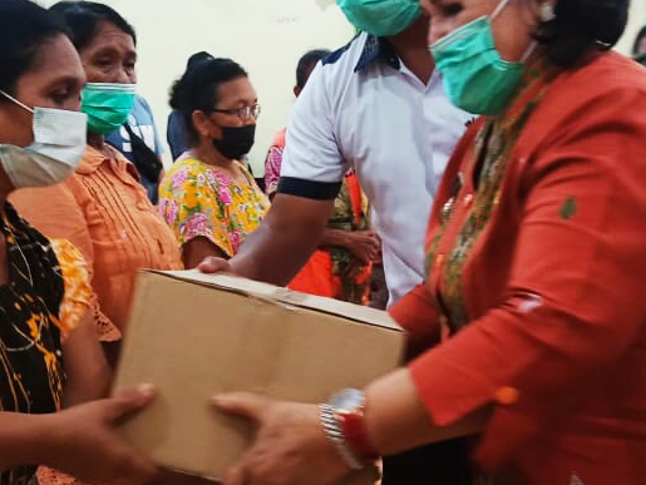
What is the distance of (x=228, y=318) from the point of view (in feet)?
3.73

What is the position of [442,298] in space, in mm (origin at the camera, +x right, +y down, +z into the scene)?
(151, 72, 1279)

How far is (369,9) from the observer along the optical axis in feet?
5.67

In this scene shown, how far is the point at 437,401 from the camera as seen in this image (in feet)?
3.36

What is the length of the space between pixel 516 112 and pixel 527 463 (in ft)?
1.35

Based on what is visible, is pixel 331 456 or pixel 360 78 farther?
pixel 360 78

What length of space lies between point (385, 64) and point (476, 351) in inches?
37.8

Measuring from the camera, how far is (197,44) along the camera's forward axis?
6.67 meters

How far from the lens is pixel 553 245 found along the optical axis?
100cm

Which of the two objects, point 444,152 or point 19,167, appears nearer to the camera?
point 19,167

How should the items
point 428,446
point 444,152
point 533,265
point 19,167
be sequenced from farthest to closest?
point 444,152 → point 428,446 → point 19,167 → point 533,265

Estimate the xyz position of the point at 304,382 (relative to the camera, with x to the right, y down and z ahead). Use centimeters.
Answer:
(-2, 16, 113)

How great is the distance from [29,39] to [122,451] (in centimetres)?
57

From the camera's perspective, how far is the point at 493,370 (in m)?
1.01

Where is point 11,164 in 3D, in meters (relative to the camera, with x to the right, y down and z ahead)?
(-0.41, -0.10, 1.28)

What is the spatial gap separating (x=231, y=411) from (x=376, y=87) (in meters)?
0.90

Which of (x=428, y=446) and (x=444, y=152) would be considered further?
(x=444, y=152)

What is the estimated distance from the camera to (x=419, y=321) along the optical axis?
4.67ft

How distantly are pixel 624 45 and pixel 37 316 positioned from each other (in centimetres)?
492

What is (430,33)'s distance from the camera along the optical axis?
124 cm

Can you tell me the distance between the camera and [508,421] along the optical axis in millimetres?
1043

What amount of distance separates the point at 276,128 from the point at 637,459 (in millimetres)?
5632

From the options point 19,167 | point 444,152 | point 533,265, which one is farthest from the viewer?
point 444,152
